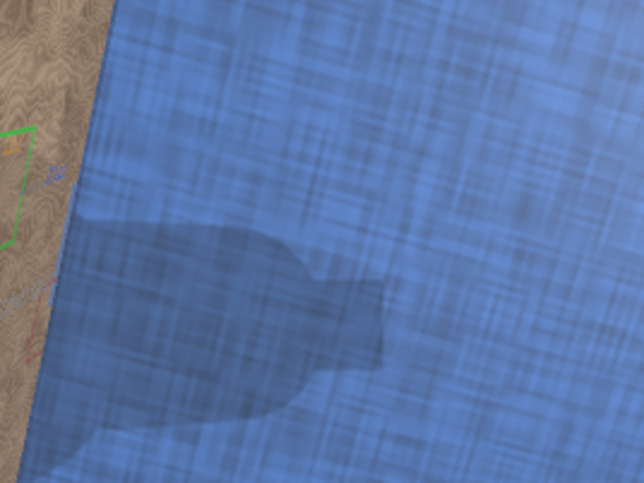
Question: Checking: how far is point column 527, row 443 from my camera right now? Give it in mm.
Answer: 293 mm

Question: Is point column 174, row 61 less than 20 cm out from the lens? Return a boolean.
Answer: false

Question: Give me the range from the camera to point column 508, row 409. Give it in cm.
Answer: 29.2 cm

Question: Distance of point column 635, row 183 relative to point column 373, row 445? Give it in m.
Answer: 0.110 m

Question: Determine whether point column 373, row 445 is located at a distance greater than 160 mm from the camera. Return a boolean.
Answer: true

